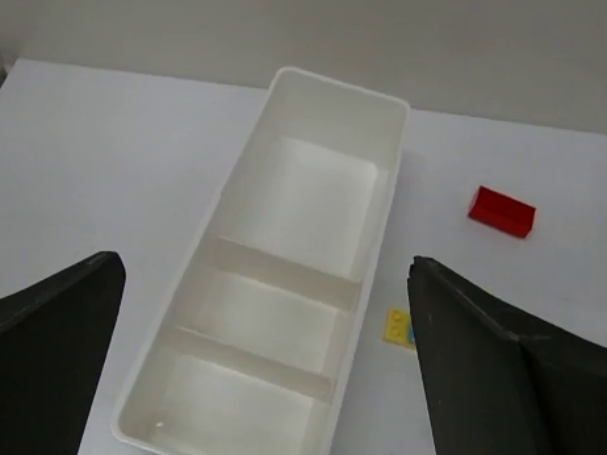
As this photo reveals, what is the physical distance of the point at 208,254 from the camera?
442mm

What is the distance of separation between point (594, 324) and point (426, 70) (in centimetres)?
32.2

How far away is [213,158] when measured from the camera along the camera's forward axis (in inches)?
22.36

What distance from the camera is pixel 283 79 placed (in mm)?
525

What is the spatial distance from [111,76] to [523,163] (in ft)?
1.674

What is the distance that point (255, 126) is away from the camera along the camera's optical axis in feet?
1.577

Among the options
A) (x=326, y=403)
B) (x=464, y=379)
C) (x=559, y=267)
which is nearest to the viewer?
(x=464, y=379)

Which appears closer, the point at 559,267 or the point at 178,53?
the point at 559,267

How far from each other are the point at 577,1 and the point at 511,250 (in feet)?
0.845

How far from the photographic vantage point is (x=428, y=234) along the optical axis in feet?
1.809

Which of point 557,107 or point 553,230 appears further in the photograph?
point 557,107

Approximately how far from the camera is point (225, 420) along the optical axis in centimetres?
42.4

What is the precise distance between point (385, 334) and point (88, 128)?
39.1 centimetres

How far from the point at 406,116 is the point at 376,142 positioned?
5.7 cm

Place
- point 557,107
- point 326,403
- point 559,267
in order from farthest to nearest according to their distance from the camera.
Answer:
point 557,107 → point 559,267 → point 326,403

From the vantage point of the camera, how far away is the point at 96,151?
55.2 centimetres

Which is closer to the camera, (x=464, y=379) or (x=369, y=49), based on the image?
(x=464, y=379)

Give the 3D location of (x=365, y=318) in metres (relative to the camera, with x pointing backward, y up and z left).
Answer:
(-0.492, -0.086, -0.058)

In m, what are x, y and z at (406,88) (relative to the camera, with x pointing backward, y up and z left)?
(-0.628, 0.169, -0.125)

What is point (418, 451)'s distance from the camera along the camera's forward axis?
1.423 feet

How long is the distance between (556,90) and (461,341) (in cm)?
60.6

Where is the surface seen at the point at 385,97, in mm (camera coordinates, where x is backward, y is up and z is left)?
(-519, 130, -82)

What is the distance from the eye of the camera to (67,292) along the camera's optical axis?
0.367 feet
